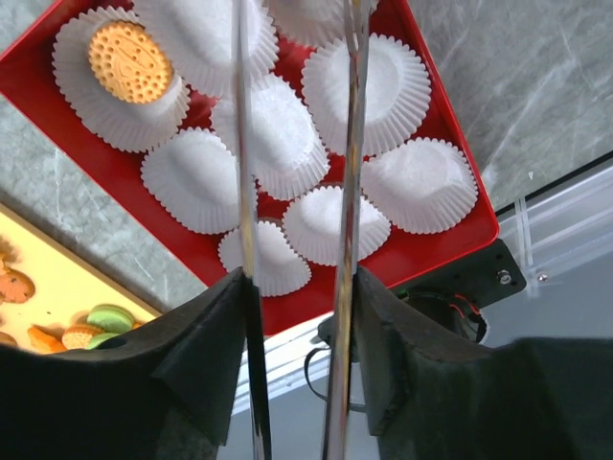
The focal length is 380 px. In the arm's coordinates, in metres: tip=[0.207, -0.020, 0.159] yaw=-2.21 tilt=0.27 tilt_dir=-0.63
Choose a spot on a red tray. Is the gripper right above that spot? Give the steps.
Red tray: at (407, 256)
Going straight down, the gripper lands at: (309, 142)
Error right in the picture: about 0.074 m
Error up in the picture: about -0.085 m
Picture right, in the arm's axes = (cos(yaw), sin(yaw)) = (cos(-2.21), sin(-2.21)) = (-0.597, -0.803)
Picture up, in the arm's axes = (-sin(yaw), cos(yaw)) = (0.803, -0.597)
Move = error right * picture right + error up * picture up = 0.074 * (-0.597, -0.803) + (-0.085) * (0.803, -0.597) = (-0.112, -0.009) m
New position = tip + move = (0.207, -0.020) + (-0.112, -0.009) = (0.095, -0.029) m
Length of the move = sqrt((-0.112)^2 + (-0.009)^2) = 0.112 m
Lined up (within 0.02 m)? 0.112 >= 0.02, so no
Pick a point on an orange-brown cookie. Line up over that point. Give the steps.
Orange-brown cookie: at (128, 62)
Going straight down, the gripper lands at: (309, 142)
Error right in the picture: about -0.111 m
Error up in the picture: about 0.054 m
Picture right, in the arm's axes = (cos(yaw), sin(yaw)) = (cos(-2.21), sin(-2.21)) = (-0.597, -0.803)
Picture up, in the arm's axes = (-sin(yaw), cos(yaw)) = (0.803, -0.597)
Move = error right * picture right + error up * picture up = -0.111 * (-0.597, -0.803) + 0.054 * (0.803, -0.597) = (0.110, 0.057) m
New position = tip + move = (0.207, -0.020) + (0.110, 0.057) = (0.317, 0.037) m
Length of the move = sqrt(0.110^2 + 0.057^2) = 0.124 m
Lined up before moving (within 0.02 m)? 0.124 >= 0.02, so no
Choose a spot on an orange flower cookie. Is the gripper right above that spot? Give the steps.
Orange flower cookie: at (43, 342)
Going straight down, the gripper lands at: (309, 142)
Error right in the picture: about -0.275 m
Error up in the picture: about -0.208 m
Picture right, in the arm's axes = (cos(yaw), sin(yaw)) = (cos(-2.21), sin(-2.21)) = (-0.597, -0.803)
Picture up, in the arm's axes = (-sin(yaw), cos(yaw)) = (0.803, -0.597)
Move = error right * picture right + error up * picture up = -0.275 * (-0.597, -0.803) + (-0.208) * (0.803, -0.597) = (-0.003, 0.345) m
New position = tip + move = (0.207, -0.020) + (-0.003, 0.345) = (0.204, 0.325) m
Length of the move = sqrt((-0.003)^2 + 0.345^2) = 0.345 m
Lined up (within 0.02 m)? 0.345 >= 0.02, so no
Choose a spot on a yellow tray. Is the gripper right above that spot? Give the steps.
Yellow tray: at (71, 287)
Going straight down, the gripper lands at: (309, 142)
Error right in the picture: about -0.231 m
Error up in the picture: about -0.147 m
Picture right, in the arm's axes = (cos(yaw), sin(yaw)) = (cos(-2.21), sin(-2.21)) = (-0.597, -0.803)
Picture up, in the arm's axes = (-sin(yaw), cos(yaw)) = (0.803, -0.597)
Move = error right * picture right + error up * picture up = -0.231 * (-0.597, -0.803) + (-0.147) * (0.803, -0.597) = (0.020, 0.273) m
New position = tip + move = (0.207, -0.020) + (0.020, 0.273) = (0.227, 0.253) m
Length of the move = sqrt(0.020^2 + 0.273^2) = 0.274 m
Lined up (within 0.02 m)? 0.274 >= 0.02, so no
